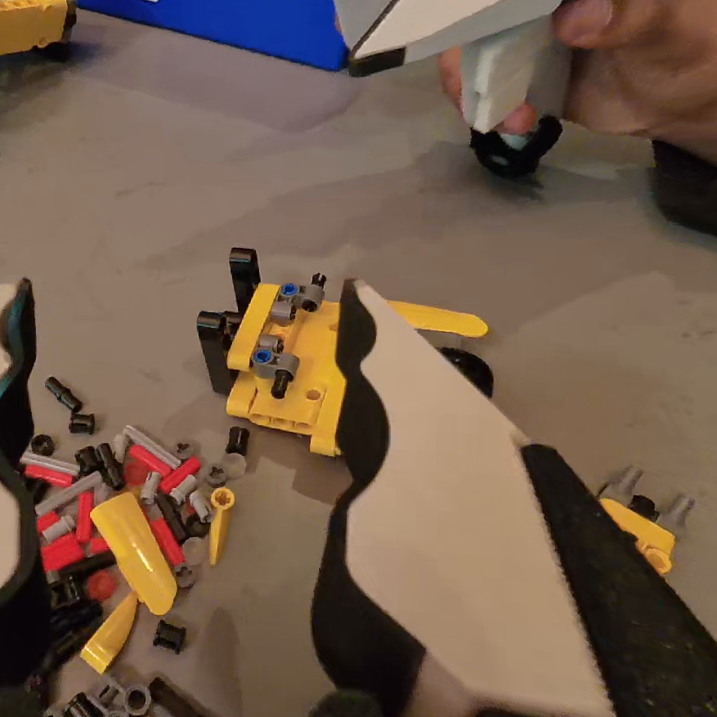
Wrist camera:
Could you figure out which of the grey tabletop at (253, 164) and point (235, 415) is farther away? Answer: The grey tabletop at (253, 164) is the farther one.
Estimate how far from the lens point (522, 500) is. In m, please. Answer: Point (522, 500) sits about 0.090 meters away.
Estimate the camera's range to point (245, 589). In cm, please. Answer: About 19.8 centimeters.
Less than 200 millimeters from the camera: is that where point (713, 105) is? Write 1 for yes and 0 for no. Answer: 0
